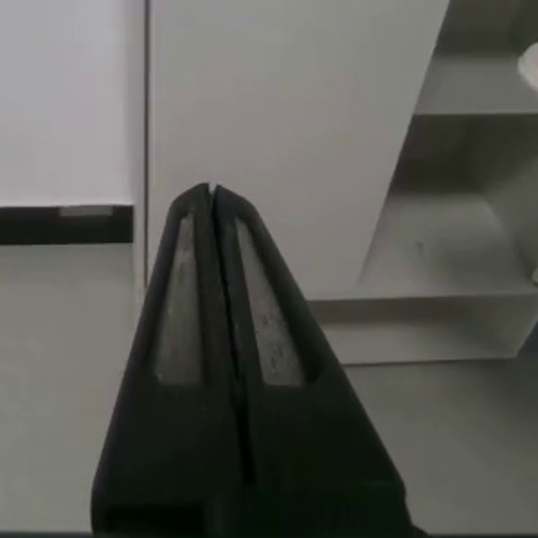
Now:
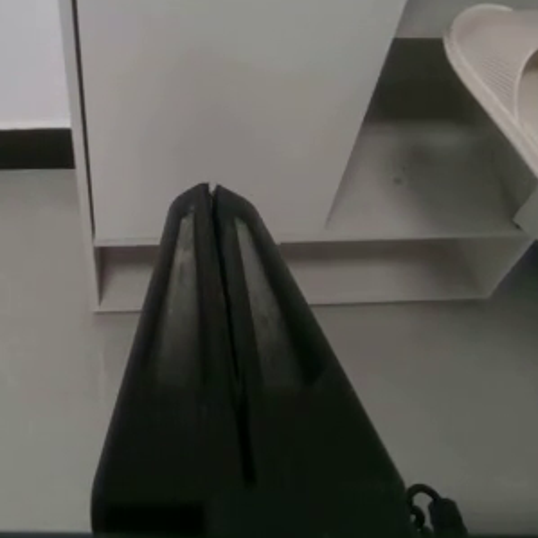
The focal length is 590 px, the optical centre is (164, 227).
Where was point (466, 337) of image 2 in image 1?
[497, 394]
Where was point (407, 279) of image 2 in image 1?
[435, 340]
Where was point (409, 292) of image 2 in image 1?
[438, 352]
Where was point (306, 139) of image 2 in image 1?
[342, 202]
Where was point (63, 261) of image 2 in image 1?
[109, 326]
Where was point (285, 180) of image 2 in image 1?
[323, 241]
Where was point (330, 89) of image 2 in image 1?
[362, 157]
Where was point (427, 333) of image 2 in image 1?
[459, 391]
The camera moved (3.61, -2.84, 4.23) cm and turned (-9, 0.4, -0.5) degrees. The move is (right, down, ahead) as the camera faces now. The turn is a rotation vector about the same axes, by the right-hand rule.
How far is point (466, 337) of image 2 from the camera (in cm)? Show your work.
Match in image 1: (497, 394)
Lens distortion: small
Without the rotation = (497, 394) rotated by (9, -0.4, 0.5) degrees = (480, 300)
Disparity in y = 300 - 337 = -37 px
Pixels from centre = 300 - 227 = 73 px
Depth = (focal length * move down - pixels from centre * move ahead) / disparity = (590 * (-2.84) - 73 * 4.23) / (-37) = (-1675.6 - 308.79) / (-37) = -1984.39 / (-37) = 53.6 cm
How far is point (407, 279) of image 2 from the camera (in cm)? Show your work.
Match in image 1: (435, 340)
Lens distortion: small
Without the rotation = (435, 340) rotated by (9, -0.4, 0.5) degrees = (425, 248)
Disparity in y = 248 - 279 = -31 px
Pixels from centre = 248 - 227 = 21 px
Depth = (focal length * move down - pixels from centre * move ahead) / disparity = (590 * (-2.84) - 21 * 4.23) / (-31) = (-1675.6 - 88.83) / (-31) = -1764.43 / (-31) = 56.9 cm
